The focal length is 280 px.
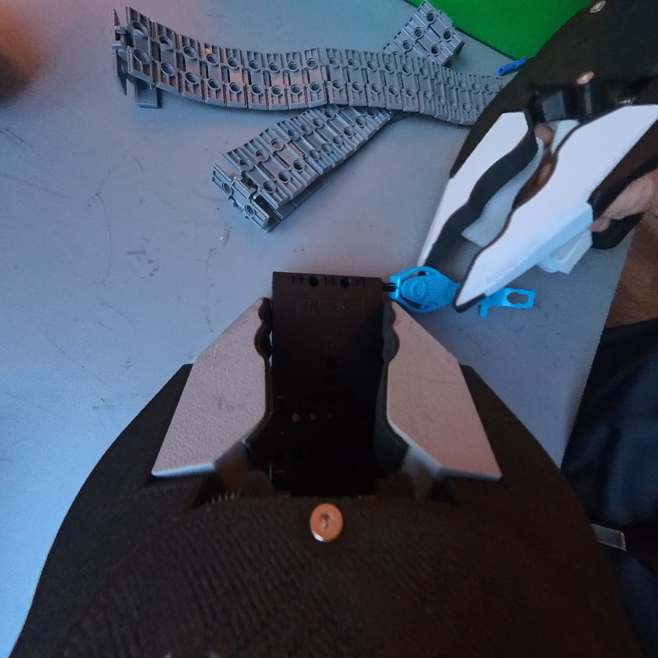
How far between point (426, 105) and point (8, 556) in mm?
319

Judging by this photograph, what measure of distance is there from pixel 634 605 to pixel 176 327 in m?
0.29

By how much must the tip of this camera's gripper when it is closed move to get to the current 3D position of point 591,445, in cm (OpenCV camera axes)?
(17.3, 9.2, 2.9)

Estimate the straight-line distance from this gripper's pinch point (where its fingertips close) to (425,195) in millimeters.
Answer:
107

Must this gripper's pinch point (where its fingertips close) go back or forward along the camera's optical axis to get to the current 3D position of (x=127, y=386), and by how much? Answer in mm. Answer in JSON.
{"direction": "back", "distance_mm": 18}

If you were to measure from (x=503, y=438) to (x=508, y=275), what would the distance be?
0.10 m

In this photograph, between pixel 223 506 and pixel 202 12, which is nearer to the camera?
pixel 223 506

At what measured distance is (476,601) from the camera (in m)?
0.04

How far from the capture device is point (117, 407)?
132 millimetres

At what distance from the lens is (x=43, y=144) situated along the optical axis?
141 millimetres

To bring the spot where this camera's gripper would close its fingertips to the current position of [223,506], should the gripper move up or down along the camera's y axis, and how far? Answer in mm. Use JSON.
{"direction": "down", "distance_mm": 48}

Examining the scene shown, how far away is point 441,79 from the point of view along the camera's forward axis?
0.19 m

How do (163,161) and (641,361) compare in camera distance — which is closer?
(163,161)

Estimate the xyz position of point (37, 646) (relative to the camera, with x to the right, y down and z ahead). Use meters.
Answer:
(-0.042, 0.046, 0.040)

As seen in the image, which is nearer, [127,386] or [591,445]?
[127,386]

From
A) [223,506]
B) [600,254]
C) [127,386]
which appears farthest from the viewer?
[600,254]

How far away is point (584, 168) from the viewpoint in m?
0.12

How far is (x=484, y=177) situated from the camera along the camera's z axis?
0.15m

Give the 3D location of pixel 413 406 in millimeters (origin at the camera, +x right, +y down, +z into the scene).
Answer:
(23, 21, 76)

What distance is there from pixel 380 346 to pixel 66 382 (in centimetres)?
15.0

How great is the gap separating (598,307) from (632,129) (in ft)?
0.47

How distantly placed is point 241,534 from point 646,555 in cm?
23.2

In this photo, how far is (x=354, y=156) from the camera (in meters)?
0.18

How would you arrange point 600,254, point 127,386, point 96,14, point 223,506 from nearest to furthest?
point 223,506 < point 127,386 < point 96,14 < point 600,254

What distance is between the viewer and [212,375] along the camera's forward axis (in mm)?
86

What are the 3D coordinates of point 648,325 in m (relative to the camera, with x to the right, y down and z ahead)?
(0.232, -0.003, 0.201)

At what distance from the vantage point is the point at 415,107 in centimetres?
17.8
